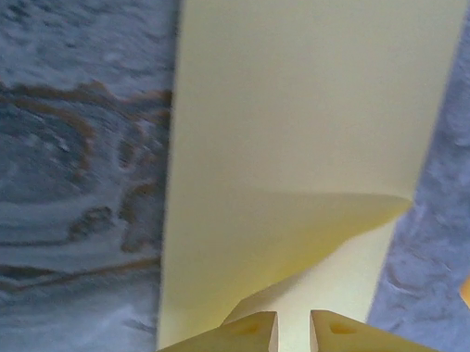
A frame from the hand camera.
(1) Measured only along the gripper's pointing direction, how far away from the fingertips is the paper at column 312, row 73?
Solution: 0.034 meters or so.
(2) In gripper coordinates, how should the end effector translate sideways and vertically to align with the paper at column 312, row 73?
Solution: It's 0.005 meters right and 0.059 meters up.
